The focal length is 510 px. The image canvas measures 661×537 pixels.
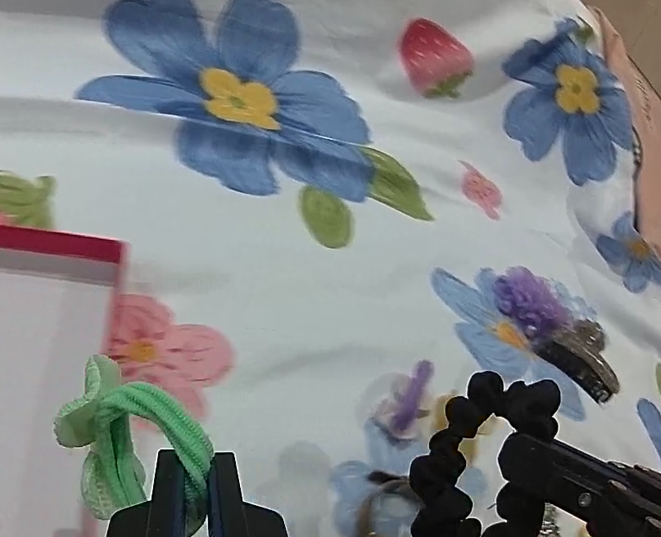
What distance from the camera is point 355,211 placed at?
1.375ft

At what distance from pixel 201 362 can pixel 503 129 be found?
1.890 feet

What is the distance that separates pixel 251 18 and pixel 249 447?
41.9 cm

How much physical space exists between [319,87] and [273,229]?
9.63 inches

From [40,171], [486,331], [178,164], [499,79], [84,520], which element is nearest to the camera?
[84,520]

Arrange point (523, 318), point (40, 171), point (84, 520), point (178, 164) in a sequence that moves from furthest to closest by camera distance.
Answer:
1. point (523, 318)
2. point (178, 164)
3. point (40, 171)
4. point (84, 520)

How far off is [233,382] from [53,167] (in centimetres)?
18.3

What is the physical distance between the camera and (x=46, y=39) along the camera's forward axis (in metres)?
0.347

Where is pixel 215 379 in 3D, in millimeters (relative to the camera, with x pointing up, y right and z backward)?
(-55, -56, -240)

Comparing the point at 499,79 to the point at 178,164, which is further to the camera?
the point at 499,79

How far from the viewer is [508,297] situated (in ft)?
1.467

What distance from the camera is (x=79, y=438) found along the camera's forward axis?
10.3 centimetres

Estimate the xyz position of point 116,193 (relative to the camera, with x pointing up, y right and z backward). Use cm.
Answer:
(5.0, -13.2, -29.8)

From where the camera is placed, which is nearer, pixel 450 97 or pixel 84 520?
pixel 84 520

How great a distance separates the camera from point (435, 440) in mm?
191

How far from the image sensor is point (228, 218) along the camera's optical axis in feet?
1.073

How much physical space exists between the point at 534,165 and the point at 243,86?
433mm

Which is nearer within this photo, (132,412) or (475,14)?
(132,412)

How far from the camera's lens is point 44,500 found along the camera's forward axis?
0.157 m

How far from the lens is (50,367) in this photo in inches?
7.91

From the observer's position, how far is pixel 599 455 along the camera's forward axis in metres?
0.355

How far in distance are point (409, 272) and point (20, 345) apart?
28.4 centimetres

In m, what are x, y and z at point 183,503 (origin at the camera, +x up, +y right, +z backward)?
(-0.050, -0.030, -0.096)
